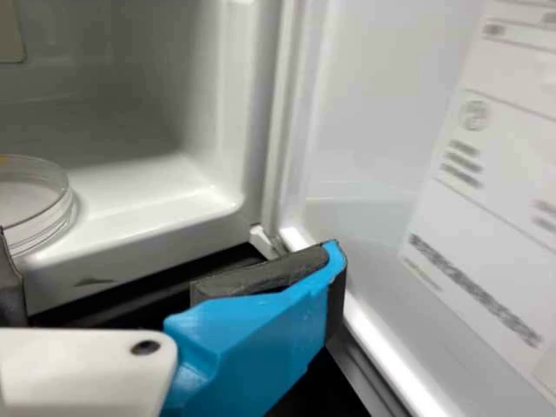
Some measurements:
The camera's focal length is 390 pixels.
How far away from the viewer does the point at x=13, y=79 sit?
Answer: about 15.4in
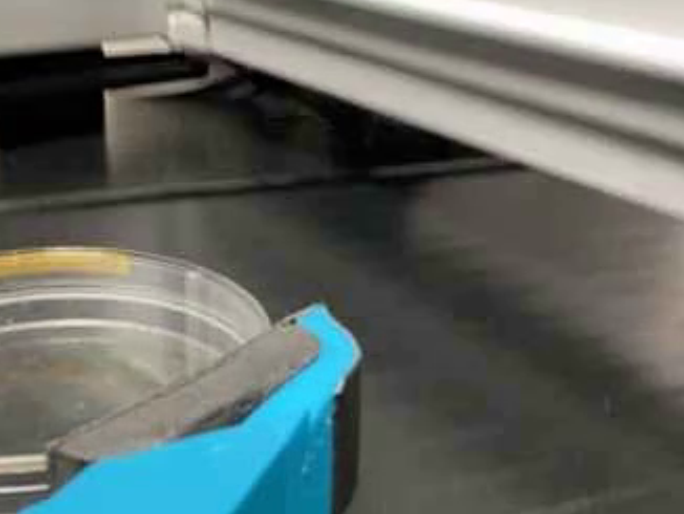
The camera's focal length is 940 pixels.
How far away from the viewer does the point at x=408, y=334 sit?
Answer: about 11.0in
